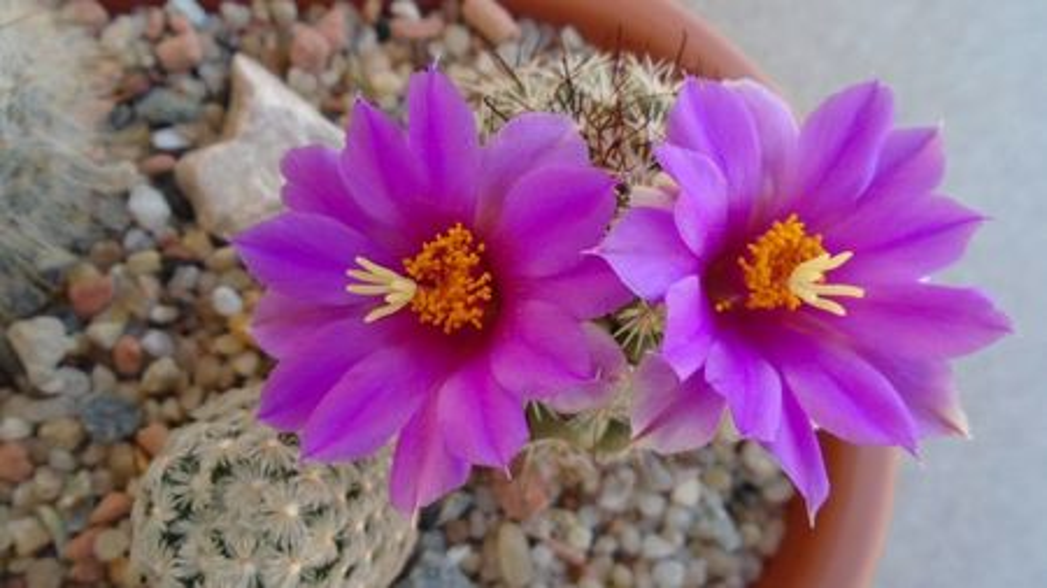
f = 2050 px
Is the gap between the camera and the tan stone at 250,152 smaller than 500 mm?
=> Yep
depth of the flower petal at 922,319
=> 236 mm
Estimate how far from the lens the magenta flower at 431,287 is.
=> 246 mm
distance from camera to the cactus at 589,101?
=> 280 mm
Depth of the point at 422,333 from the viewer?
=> 247 mm
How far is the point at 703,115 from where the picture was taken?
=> 233 mm
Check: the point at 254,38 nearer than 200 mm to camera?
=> Nope
